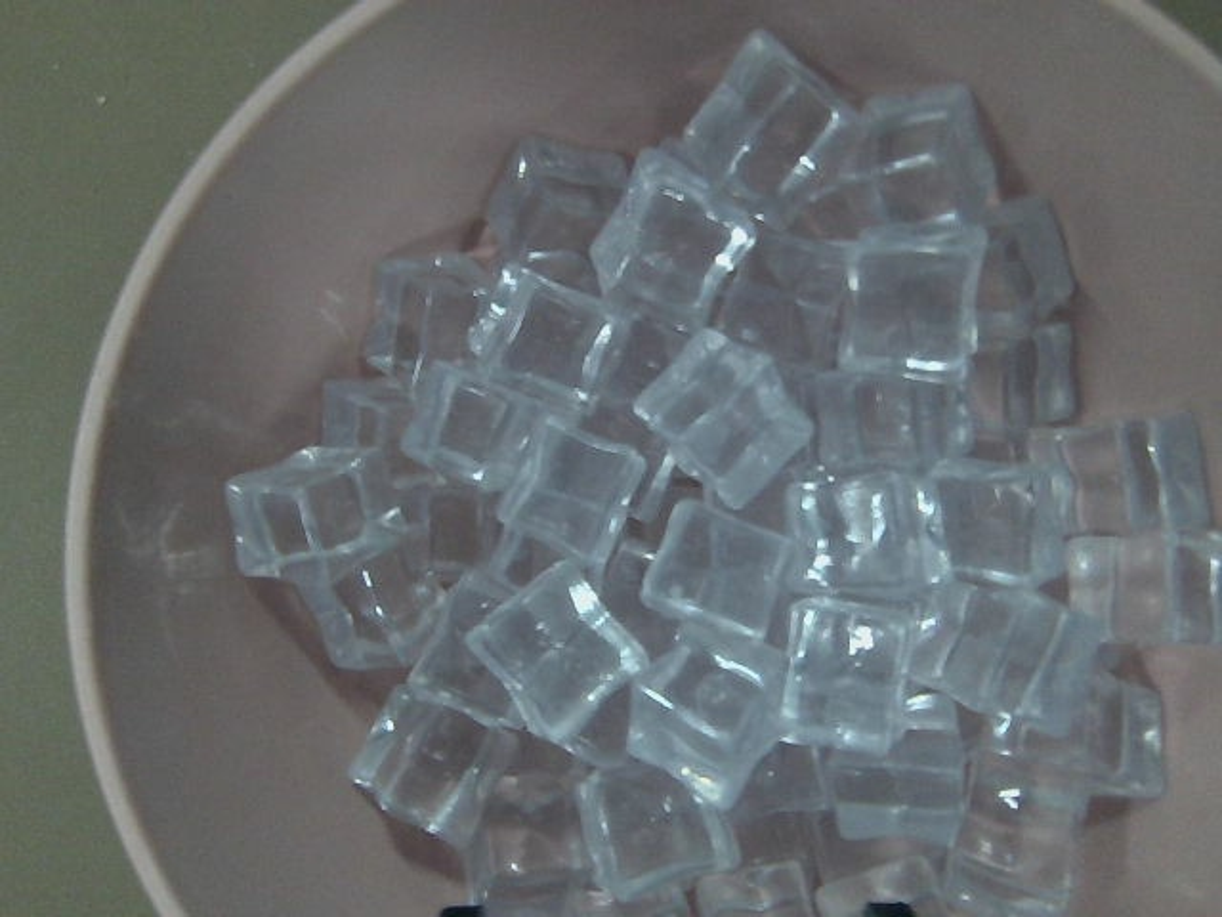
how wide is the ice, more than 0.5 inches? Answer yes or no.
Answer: yes
